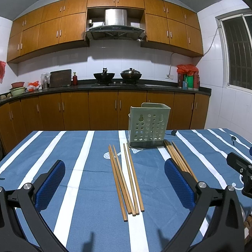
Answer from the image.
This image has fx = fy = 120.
| more remote of the spot at pixel (165, 211) and the spot at pixel (160, 112) | spot at pixel (160, 112) |
| real distance the spot at pixel (165, 211) to the pale green perforated utensil holder at (147, 125) (metres) | 0.260 |
| the pale green perforated utensil holder at (147, 125) camera distance (metres) | 0.380 |
| distance between the spot at pixel (160, 112) and the spot at pixel (92, 40) (metres) | 1.989 |
| lens-to-spot at pixel (101, 68) distance (metres) | 1.812 |
| which nearer the spot at pixel (146, 104) or the spot at pixel (144, 68) | spot at pixel (146, 104) |
| the spot at pixel (177, 74)-the spot at pixel (92, 40) closer to camera | spot at pixel (92, 40) |
